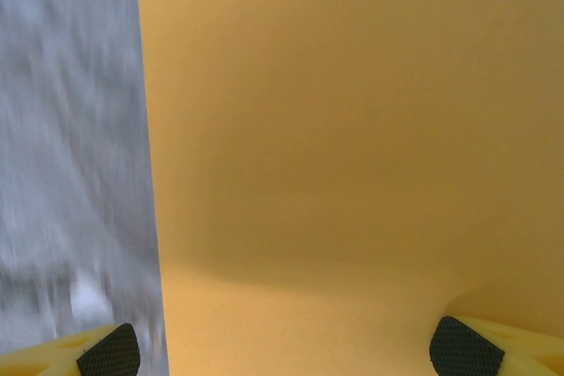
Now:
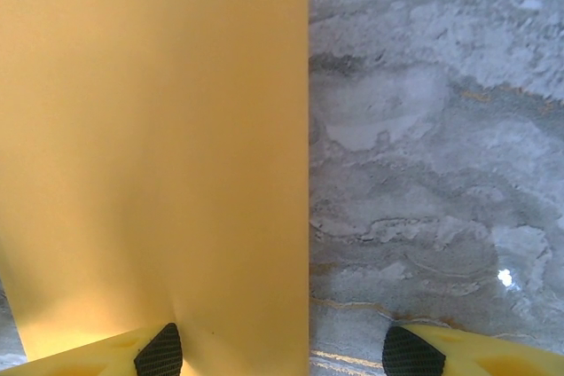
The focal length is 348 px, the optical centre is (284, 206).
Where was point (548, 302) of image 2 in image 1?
out of view
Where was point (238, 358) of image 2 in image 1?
out of view
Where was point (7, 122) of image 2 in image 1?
[194, 286]
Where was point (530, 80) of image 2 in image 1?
out of view
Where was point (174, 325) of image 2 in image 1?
on the gripper
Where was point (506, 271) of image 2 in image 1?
out of view
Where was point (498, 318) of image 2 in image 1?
out of view
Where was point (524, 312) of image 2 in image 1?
out of view
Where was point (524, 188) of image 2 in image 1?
out of view
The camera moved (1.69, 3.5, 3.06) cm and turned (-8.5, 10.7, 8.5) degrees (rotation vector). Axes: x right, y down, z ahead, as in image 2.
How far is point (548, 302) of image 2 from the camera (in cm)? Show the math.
Match in image 1: out of view, so can't triangulate
Estimated depth ≈ 8.1 cm
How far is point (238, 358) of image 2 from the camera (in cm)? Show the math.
Match in image 1: out of view, so can't triangulate
Estimated depth ≈ 9.3 cm
